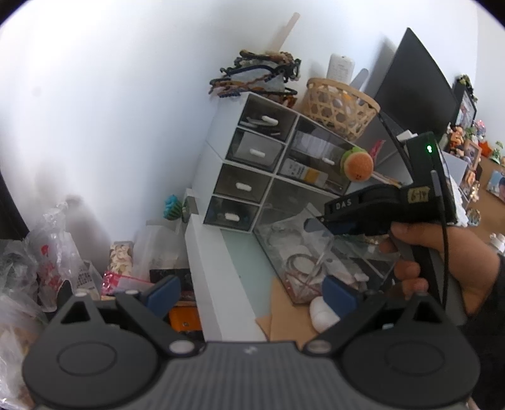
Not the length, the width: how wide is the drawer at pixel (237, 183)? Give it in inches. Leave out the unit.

1.6

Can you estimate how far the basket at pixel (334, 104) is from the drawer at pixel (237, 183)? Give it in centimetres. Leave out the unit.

17.1

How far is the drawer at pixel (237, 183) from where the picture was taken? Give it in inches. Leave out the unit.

11.8

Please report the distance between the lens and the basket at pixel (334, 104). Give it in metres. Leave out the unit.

0.273

